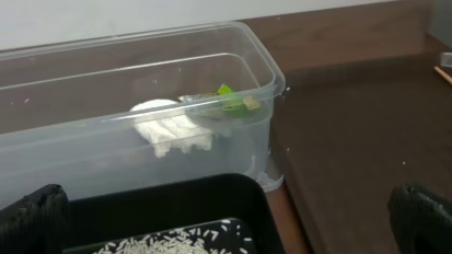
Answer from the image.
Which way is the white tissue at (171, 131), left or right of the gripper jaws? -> Left
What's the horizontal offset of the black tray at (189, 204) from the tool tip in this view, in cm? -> 2.8cm to the left
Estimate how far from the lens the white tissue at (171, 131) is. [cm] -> 25.9cm
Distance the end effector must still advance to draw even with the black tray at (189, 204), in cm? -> 12.8cm
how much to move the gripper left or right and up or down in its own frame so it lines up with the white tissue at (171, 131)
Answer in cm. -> 4.1cm to the left, 7.7cm down
